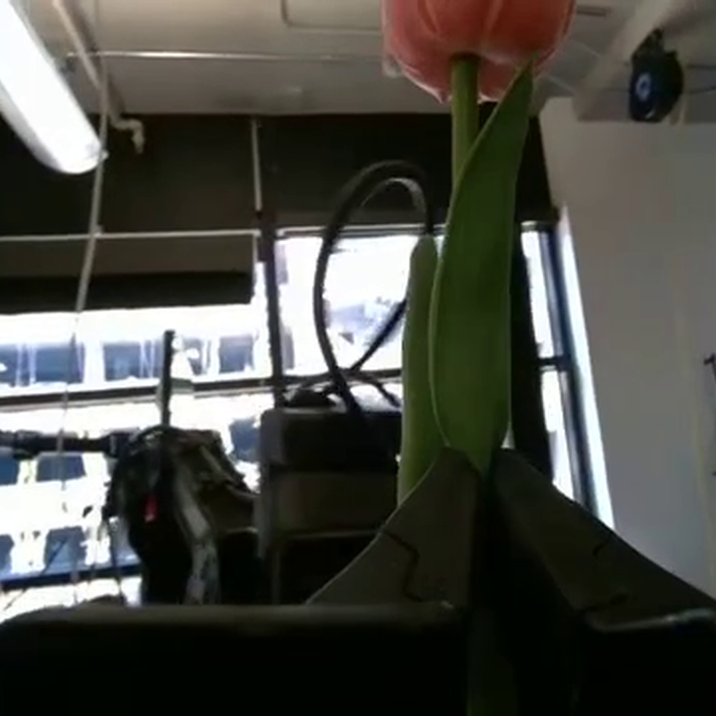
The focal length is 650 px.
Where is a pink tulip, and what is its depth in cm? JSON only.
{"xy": [508, 28], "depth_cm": 11.5}
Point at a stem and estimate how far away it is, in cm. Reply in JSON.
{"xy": [464, 102], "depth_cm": 12.0}
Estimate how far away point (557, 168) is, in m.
3.007
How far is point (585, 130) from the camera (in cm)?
301.9
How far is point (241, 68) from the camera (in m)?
2.593
